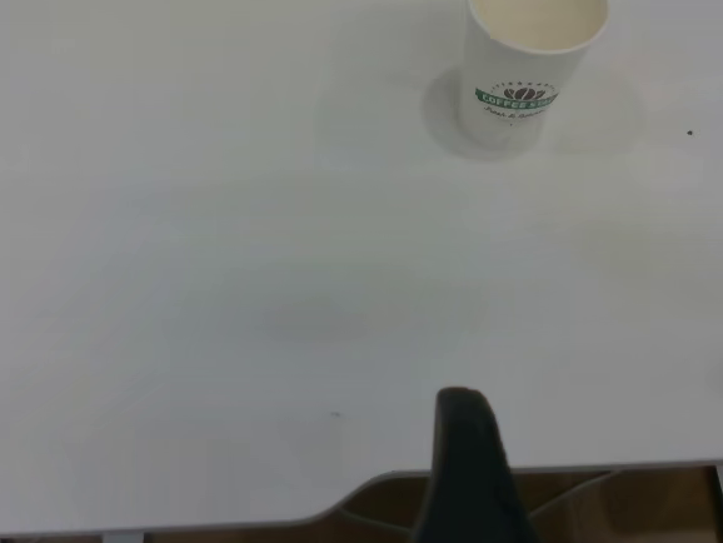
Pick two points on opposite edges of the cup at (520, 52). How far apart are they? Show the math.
True size ≈ 7.4 cm
Edges: (464, 47), (581, 58)
Size in pixels = √((581 − 464)² + (58 − 47)²) = 118 px
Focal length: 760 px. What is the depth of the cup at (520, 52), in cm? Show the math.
Distance from the camera = focal length × true size / size in pixels = 760 × 7.4 / 118 = 47.7 cm
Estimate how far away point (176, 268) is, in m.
0.502
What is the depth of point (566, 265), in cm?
51.4
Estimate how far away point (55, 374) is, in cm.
46.7
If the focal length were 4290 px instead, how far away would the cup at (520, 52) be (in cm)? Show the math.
Distance from the camera = focal length × true size / size in pixels = 4290 × 7.4 / 118 = 269.0 cm
